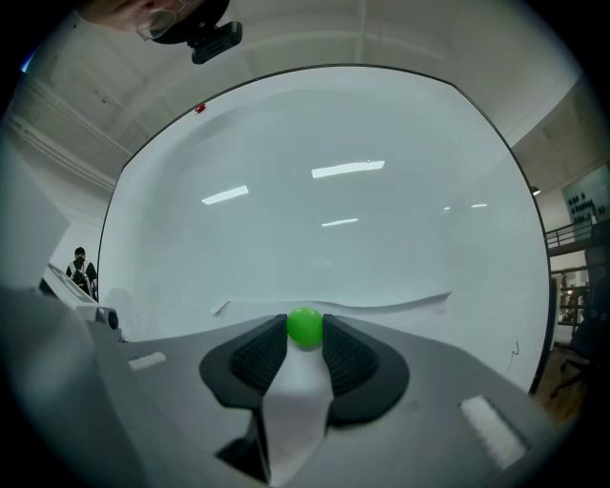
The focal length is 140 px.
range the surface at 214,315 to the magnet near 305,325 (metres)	0.094
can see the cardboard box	No.
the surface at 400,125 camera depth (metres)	0.142
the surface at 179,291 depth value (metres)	0.133
